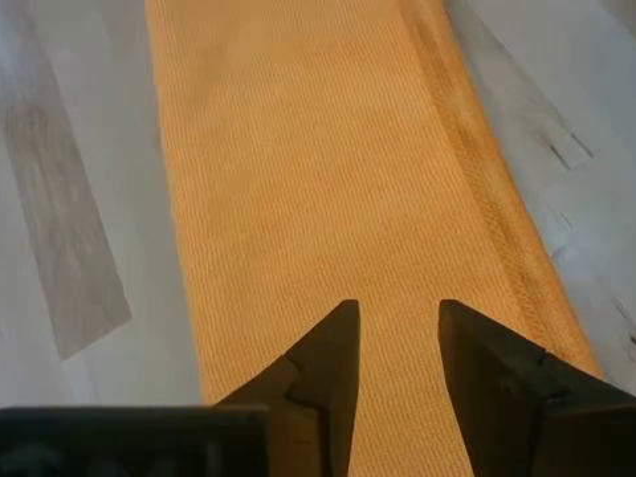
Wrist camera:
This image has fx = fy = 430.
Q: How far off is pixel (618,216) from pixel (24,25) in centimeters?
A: 36.9
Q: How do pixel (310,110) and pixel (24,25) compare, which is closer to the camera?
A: pixel (310,110)
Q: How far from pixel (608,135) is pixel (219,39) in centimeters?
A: 20.0
